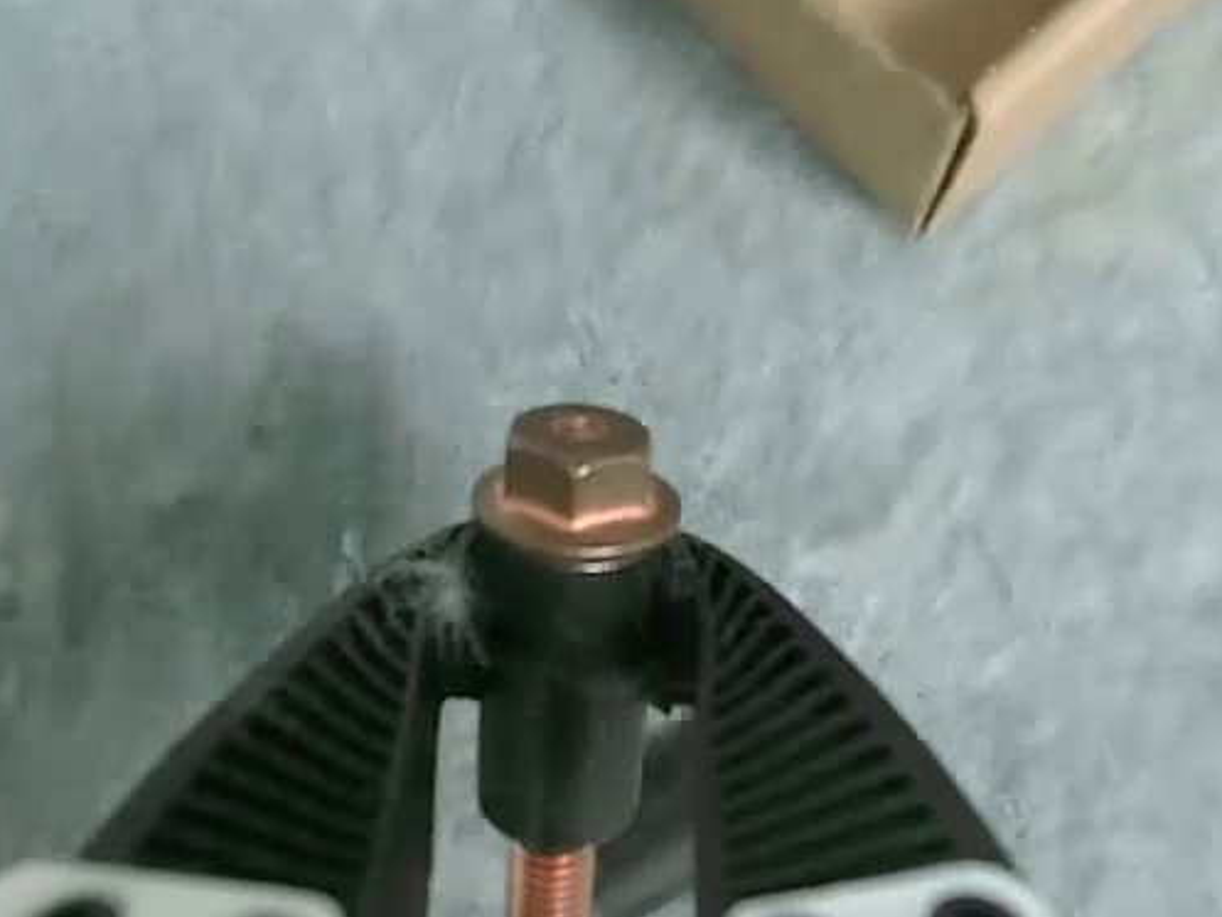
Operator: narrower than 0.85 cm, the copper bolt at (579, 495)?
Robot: No.
